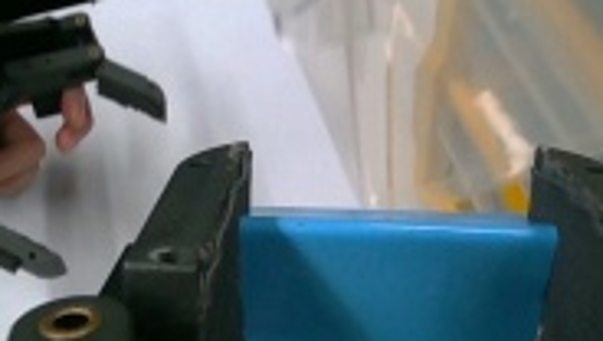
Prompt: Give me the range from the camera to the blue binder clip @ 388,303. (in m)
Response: 0.08 metres.

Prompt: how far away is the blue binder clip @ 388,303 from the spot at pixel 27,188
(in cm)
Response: 42 centimetres.

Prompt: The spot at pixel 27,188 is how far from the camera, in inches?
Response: 18 inches.

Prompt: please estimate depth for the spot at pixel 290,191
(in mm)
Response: 445 millimetres.

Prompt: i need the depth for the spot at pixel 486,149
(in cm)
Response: 16 centimetres.

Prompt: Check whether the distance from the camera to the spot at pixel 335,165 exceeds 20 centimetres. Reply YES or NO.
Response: YES.

